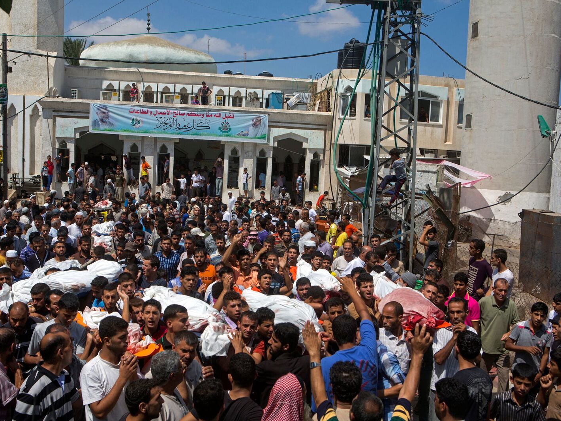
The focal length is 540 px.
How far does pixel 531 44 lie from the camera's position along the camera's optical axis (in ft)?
59.1

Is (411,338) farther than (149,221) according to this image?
No

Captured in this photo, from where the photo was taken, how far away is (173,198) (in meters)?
19.1

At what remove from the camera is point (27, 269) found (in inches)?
306

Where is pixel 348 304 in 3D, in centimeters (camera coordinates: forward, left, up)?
(595, -76, -104)

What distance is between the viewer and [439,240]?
11760mm

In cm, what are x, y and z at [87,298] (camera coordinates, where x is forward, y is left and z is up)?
(591, 213, -97)

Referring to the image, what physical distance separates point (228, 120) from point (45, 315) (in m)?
18.3

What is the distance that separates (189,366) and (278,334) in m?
0.71

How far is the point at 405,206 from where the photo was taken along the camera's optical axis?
1135cm

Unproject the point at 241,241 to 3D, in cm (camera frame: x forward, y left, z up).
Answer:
(897, 66, -51)

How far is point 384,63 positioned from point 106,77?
62.3ft

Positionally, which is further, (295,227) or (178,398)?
(295,227)

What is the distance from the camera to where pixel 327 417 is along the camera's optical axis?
328cm

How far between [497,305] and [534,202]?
14345 mm

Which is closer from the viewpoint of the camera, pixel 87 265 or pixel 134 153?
pixel 87 265

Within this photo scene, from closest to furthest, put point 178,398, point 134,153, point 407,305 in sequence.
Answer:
point 178,398
point 407,305
point 134,153

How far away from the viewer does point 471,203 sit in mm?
19114

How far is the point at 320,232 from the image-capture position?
9.86m

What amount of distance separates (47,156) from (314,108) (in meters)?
12.0

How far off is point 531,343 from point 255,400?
2.78 meters

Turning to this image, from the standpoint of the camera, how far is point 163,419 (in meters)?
3.46

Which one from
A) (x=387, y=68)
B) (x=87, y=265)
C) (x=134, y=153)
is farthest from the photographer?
(x=134, y=153)
